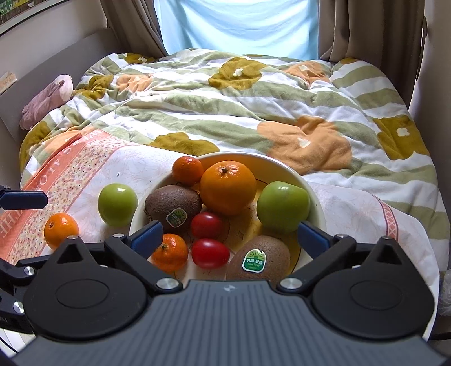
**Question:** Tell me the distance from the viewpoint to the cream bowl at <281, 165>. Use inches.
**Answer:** 9.5 inches

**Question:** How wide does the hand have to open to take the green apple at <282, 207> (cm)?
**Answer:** 5.3 centimetres

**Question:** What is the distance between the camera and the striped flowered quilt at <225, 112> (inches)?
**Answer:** 28.2 inches

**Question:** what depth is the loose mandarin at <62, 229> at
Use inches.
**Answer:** 8.2 inches

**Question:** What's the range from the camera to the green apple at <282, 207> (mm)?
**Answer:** 190 millimetres

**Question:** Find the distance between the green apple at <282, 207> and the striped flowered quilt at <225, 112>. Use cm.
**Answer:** 58.3 centimetres

